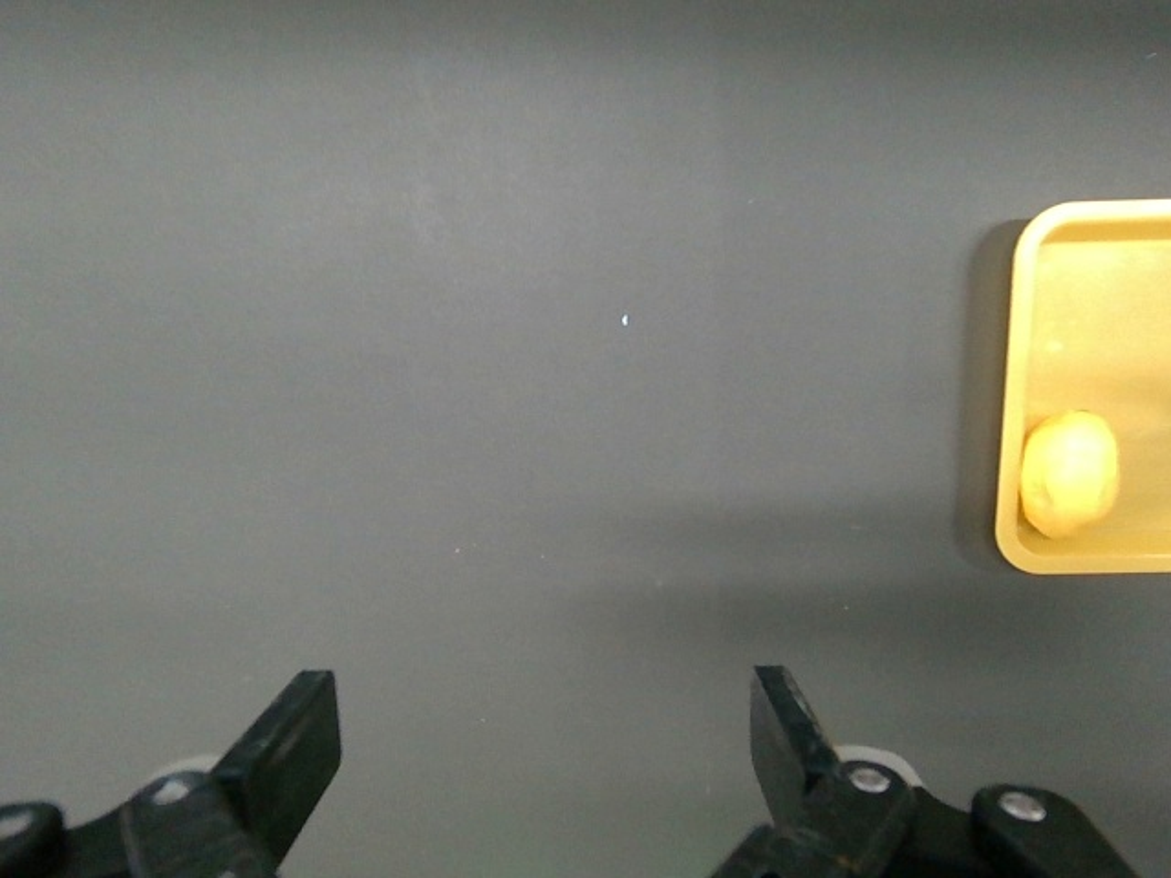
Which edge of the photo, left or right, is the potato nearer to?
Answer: Right
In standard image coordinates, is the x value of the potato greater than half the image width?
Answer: Yes
